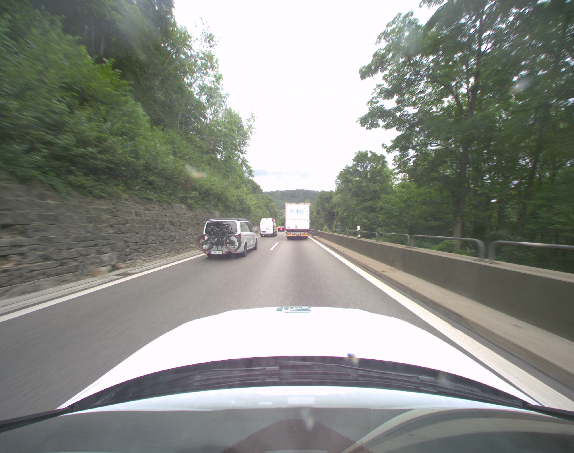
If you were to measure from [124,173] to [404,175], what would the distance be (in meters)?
15.3

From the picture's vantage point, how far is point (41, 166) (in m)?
6.00

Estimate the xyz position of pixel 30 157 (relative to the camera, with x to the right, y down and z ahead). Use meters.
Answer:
(-6.76, -1.73, 5.57)

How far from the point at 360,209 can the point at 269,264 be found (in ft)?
69.0

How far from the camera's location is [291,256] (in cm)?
1057

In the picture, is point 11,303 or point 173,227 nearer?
point 11,303

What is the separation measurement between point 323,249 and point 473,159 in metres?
8.74

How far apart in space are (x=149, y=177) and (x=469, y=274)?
12178 millimetres

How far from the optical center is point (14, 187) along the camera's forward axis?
514 centimetres

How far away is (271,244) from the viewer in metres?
17.8

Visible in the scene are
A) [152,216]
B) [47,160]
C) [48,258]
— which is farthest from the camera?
[152,216]

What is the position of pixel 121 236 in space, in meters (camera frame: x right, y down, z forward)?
(-6.18, 0.41, 7.85)

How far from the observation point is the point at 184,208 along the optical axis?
13.3m

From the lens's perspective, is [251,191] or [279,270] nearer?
[279,270]

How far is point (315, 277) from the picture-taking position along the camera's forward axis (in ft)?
20.5

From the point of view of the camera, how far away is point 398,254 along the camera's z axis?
6.72m

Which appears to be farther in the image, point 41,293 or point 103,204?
point 103,204

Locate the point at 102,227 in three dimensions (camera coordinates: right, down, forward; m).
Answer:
(-6.33, 0.06, 7.22)

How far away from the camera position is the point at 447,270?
4.59 metres

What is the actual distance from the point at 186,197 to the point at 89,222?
7.16 m

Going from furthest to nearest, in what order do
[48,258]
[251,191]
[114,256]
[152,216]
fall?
[251,191] → [152,216] → [114,256] → [48,258]

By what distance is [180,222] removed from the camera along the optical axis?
1229 cm

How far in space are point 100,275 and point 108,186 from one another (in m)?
3.35
